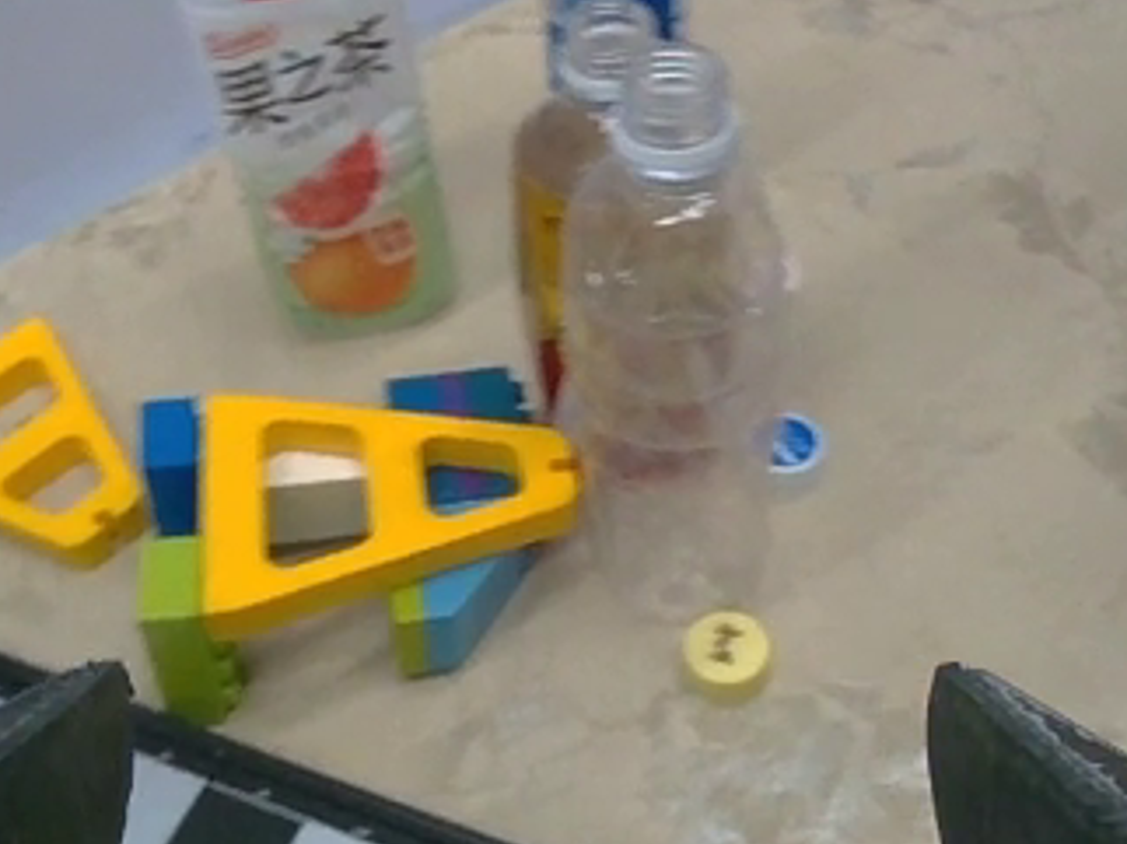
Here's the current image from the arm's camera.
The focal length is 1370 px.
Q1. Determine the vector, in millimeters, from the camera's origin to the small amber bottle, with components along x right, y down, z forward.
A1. (-17, -100, 422)

